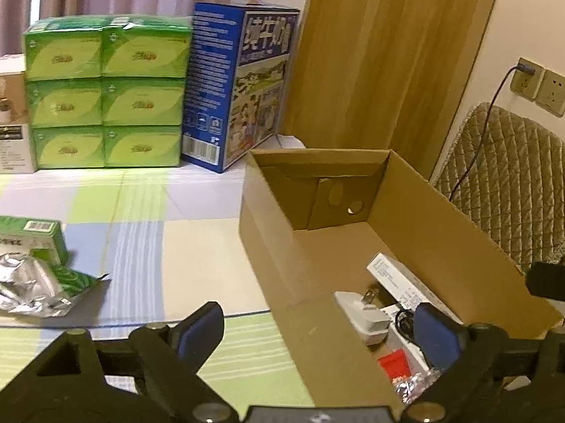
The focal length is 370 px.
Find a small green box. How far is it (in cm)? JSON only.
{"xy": [25, 238], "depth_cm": 32.1}
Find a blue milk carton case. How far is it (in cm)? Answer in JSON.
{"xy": [241, 83], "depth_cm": 55.3}
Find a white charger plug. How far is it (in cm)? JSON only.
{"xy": [367, 313], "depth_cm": 36.2}
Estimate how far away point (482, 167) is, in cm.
83.3
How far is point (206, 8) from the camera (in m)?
0.47
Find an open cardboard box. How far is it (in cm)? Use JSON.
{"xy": [273, 249], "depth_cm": 36.7}
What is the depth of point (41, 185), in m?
0.47
